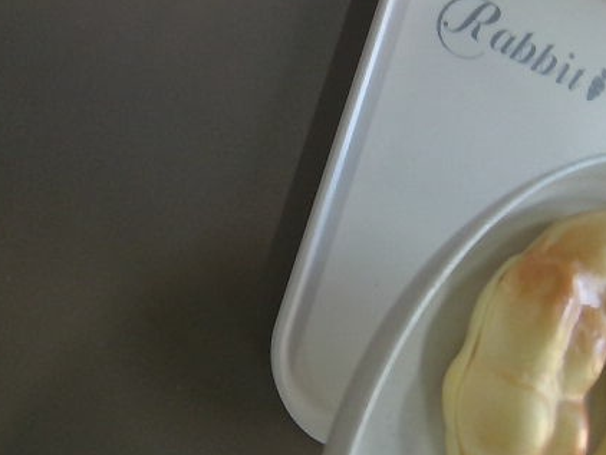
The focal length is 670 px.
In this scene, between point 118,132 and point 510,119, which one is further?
point 510,119

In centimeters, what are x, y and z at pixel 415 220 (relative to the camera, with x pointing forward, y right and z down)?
(27.2, 4.5, -0.3)

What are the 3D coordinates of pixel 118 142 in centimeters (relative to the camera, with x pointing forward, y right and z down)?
(23.0, -6.4, -3.0)

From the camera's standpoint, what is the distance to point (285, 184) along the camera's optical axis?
252 mm

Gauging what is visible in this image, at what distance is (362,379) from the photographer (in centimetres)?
17.4

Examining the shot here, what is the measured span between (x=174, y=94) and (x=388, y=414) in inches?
5.22

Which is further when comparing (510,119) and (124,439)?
(510,119)

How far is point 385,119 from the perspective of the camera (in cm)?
26.7

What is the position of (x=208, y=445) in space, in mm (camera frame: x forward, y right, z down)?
(241, -34, 80)

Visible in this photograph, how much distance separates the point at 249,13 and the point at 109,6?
5.1 cm

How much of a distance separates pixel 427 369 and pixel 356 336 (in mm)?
79

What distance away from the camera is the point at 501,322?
17.5 cm

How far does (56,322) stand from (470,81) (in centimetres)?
18.9

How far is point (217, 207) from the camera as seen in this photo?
0.243 meters

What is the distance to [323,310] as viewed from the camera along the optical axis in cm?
25.6

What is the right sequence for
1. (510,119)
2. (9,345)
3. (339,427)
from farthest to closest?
(510,119) → (9,345) → (339,427)

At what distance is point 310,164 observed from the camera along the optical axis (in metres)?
0.256

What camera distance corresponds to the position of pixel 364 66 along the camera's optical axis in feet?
0.868

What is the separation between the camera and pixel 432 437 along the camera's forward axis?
18.3 cm

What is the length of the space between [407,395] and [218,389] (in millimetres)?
85

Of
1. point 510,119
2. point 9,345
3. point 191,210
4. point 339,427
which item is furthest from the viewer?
point 510,119

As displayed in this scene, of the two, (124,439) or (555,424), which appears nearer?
(555,424)

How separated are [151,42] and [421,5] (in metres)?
0.111
